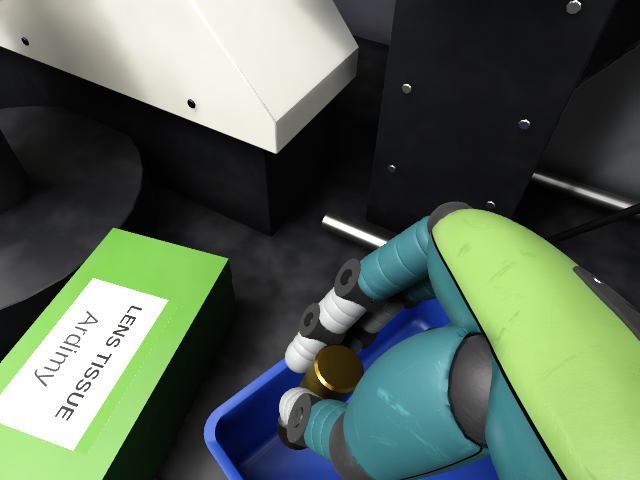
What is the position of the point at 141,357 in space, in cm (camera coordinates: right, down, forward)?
(-11.4, 7.5, 29.4)

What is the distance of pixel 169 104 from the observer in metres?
0.386

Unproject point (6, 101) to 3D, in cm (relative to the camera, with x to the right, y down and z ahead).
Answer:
(-38.3, -16.9, 56.1)

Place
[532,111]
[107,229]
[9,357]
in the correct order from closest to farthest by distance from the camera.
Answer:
[9,357]
[532,111]
[107,229]

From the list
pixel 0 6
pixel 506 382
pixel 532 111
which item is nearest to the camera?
pixel 506 382

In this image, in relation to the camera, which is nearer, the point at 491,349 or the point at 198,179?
the point at 491,349

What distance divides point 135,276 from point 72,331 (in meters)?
0.055

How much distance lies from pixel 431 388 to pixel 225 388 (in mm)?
295

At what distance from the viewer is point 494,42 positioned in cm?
30.1

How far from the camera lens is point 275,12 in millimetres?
352

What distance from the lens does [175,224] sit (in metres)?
0.472

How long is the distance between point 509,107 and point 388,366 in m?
0.277

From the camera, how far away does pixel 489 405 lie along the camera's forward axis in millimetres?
86

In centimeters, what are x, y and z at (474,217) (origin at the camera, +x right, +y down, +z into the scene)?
(4.2, -0.6, 12.5)

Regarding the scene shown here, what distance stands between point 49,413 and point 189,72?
0.817 feet

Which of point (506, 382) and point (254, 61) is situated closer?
point (506, 382)

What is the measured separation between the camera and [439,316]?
1.231ft

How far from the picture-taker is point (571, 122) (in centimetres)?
47.5

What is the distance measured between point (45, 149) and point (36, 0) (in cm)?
13.5

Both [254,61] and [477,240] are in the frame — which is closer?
[477,240]

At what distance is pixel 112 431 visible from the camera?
0.264 meters

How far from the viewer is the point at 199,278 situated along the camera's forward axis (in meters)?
0.336

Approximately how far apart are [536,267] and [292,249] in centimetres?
36.1
